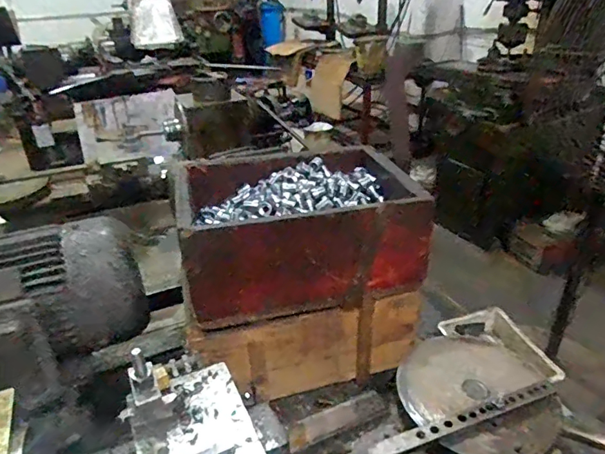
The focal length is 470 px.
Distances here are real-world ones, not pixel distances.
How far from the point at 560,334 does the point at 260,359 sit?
1604mm

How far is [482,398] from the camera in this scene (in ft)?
1.839

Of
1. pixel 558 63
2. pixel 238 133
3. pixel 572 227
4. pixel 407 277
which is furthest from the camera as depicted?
pixel 572 227

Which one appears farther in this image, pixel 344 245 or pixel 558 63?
pixel 558 63

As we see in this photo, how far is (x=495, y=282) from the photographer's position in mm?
2277

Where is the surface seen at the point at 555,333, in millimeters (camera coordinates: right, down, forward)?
(991, 416, 1850)

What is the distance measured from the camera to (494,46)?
2.500 m

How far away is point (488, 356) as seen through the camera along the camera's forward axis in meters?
0.629

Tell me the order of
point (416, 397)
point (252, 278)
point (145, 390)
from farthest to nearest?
1. point (252, 278)
2. point (416, 397)
3. point (145, 390)

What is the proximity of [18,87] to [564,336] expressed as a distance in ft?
9.360

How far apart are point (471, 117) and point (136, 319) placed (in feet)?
7.454

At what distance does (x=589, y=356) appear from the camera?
1776 millimetres

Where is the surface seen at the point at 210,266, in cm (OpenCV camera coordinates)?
(-12.0, 5.1, 61.4)

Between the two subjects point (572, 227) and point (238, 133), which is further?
point (572, 227)

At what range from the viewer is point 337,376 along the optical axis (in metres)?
0.760

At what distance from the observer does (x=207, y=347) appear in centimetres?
66.2

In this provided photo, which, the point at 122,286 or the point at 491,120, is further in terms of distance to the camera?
the point at 491,120

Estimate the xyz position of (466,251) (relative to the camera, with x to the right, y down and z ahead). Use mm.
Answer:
(817, 124, 2346)

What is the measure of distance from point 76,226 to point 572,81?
208.3 cm

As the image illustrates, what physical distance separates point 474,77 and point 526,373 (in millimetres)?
2016

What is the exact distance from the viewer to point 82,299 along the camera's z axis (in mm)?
623

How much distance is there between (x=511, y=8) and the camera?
224.4 cm

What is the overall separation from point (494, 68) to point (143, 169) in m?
1.726
